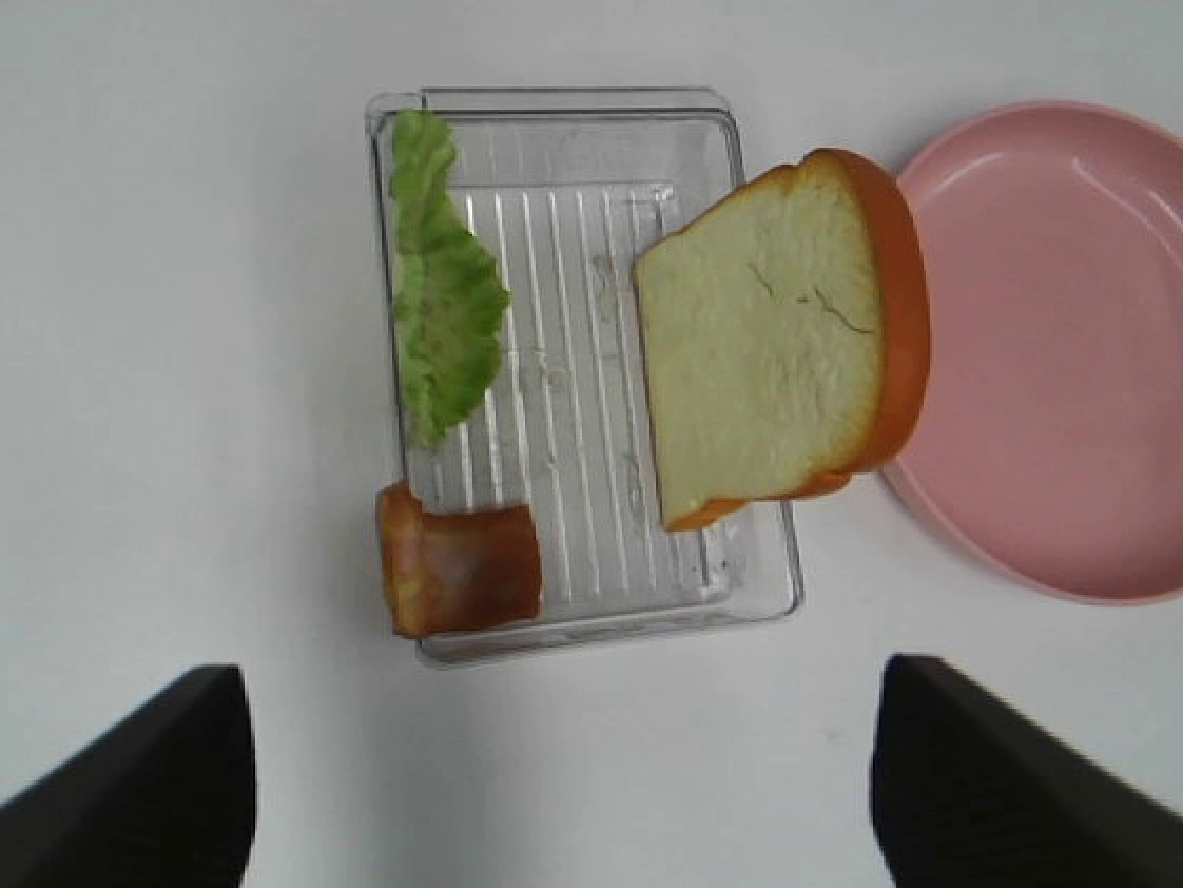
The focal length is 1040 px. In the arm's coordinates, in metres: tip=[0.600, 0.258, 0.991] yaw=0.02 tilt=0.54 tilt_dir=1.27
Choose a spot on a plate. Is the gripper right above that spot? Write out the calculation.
Plate: at (1093, 359)
Where the gripper would land: (408, 654)
Gap right in the picture: about 0.285 m
Gap up in the picture: about 0.126 m
Picture right, in the arm's axes = (cos(yaw), sin(yaw)) = (cos(0.02), sin(0.02)) = (1.000, 0.020)
Picture up, in the arm's axes = (-sin(yaw), cos(yaw)) = (-0.020, 1.000)
Move = gap right * picture right + gap up * picture up = 0.285 * (1.000, 0.020) + 0.126 * (-0.020, 1.000) = (0.282, 0.132) m
Goal = tip + move = (0.600, 0.258) + (0.282, 0.132) = (0.882, 0.390) m
Distance to move = sqrt(0.282^2 + 0.132^2) = 0.311 m
Lined up (within 0.02 m)? 0.311 >= 0.02, so no
